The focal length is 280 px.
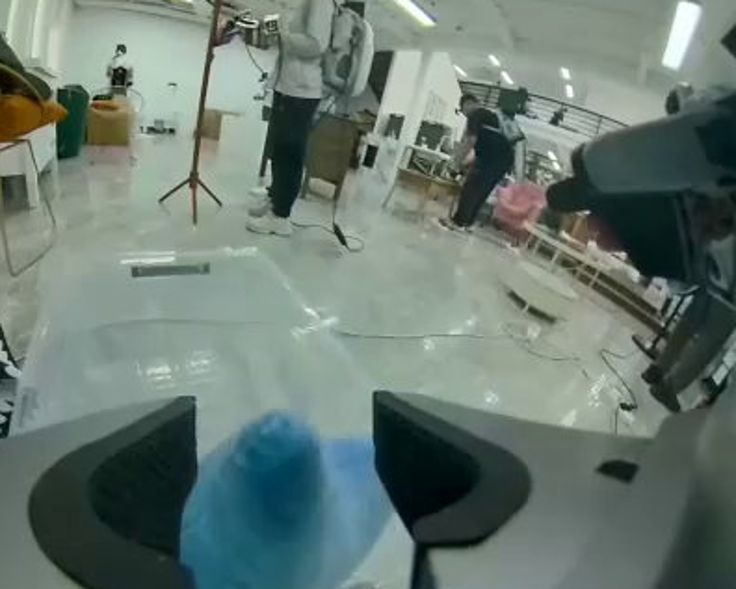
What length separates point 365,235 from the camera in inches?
77.79

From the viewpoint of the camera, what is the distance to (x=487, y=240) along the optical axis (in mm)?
3288

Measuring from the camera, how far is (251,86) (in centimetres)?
453.3

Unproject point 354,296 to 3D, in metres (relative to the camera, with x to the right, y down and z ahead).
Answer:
(-0.057, 0.008, 1.198)

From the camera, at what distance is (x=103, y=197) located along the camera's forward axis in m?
1.136

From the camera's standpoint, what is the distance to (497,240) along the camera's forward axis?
345.2 cm

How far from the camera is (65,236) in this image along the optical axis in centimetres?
73.9

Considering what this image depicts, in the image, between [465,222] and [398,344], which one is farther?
[465,222]

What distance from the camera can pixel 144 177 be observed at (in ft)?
5.343

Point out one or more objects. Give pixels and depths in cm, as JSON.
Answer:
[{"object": "person", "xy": [294, 78], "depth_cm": 106.4}]

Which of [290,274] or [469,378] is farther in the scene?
[290,274]

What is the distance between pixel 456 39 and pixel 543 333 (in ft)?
16.727

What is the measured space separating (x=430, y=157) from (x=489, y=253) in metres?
3.061

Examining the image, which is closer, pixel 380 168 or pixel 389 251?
pixel 389 251

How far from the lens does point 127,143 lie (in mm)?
2463

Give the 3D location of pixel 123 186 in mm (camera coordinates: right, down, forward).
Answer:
(-1654, -737, 1363)

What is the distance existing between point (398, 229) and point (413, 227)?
289 mm

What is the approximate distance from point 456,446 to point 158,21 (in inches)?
255.59
